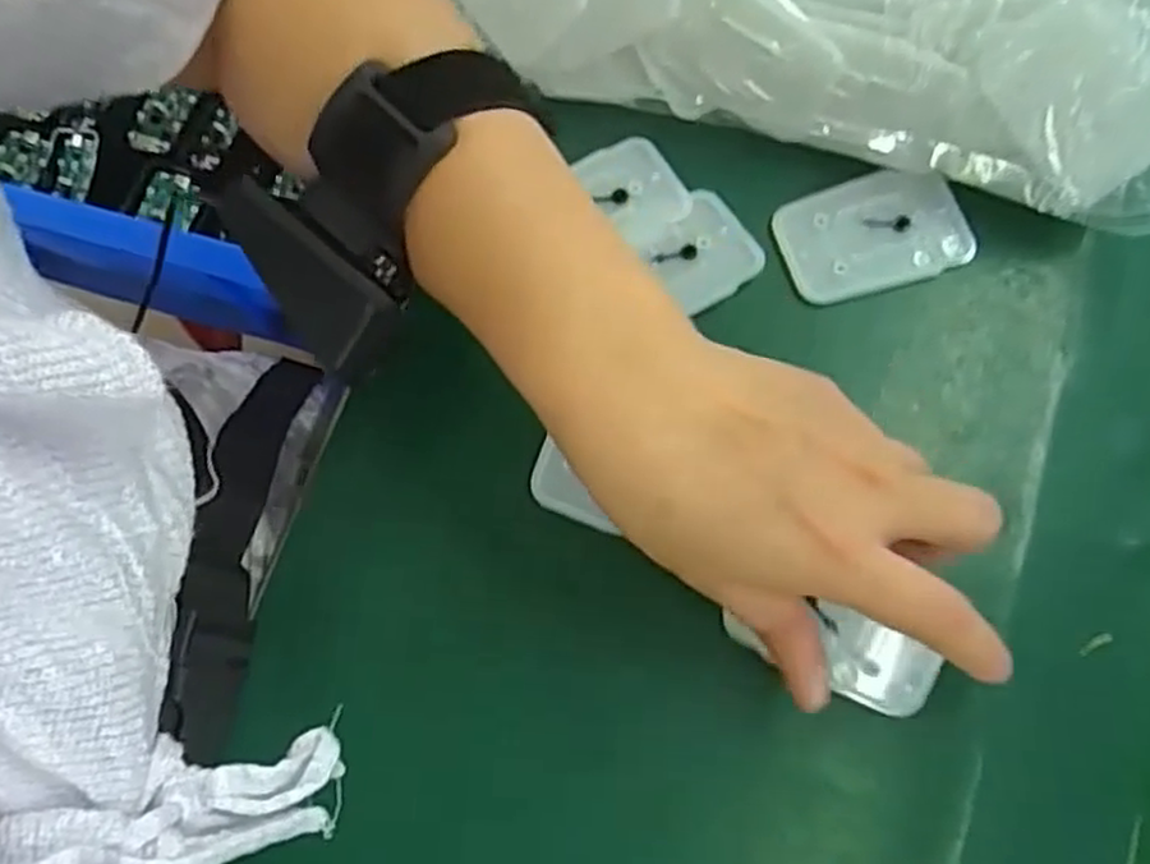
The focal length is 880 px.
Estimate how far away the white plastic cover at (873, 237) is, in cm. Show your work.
Edge pixels: (784, 264), (959, 206)
Physical size ~ 6.9 cm
Size in pixels = sqrt((959 - 784)**2 + (264 - 206)**2) = 184 px
Distance = focal length * physical size / size in pixels = 880 * 6.9 / 184 = 33.0 cm
